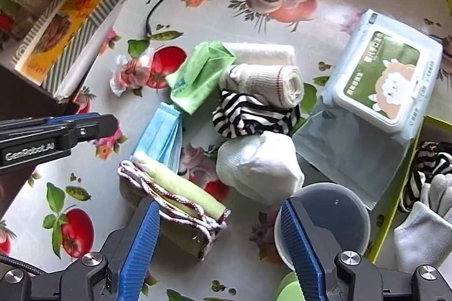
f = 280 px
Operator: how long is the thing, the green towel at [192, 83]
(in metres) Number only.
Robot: 0.084
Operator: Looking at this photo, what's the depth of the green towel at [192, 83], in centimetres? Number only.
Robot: 31.3
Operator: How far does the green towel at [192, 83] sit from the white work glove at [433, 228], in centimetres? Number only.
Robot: 28.1
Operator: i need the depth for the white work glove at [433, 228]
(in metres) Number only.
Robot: 0.155
